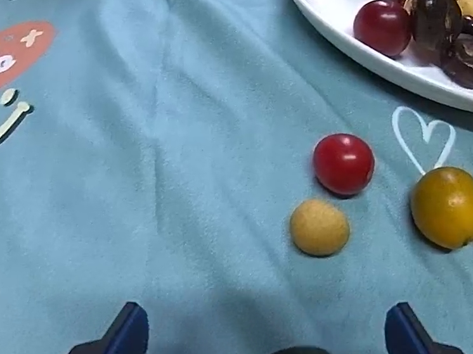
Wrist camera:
> Where is the yellow-green fruit at 447,206 relative to the red tomato at 343,164 in the image, left or right?
[A] right
[B] left
[A]
> Getting the yellow-green fruit at 447,206 to the small tan fruit at 319,227 means moving it which way on screen, right or left?
[A] right
[B] left
[B]
> To get to the small tan fruit at 319,227, what vertical direction in the photo does the red tomato at 343,164 need to move in?
[A] down
[B] up
[A]
> width of the small tan fruit at 319,227 less than 0.01 metres?
[A] No
[B] Yes
[A]
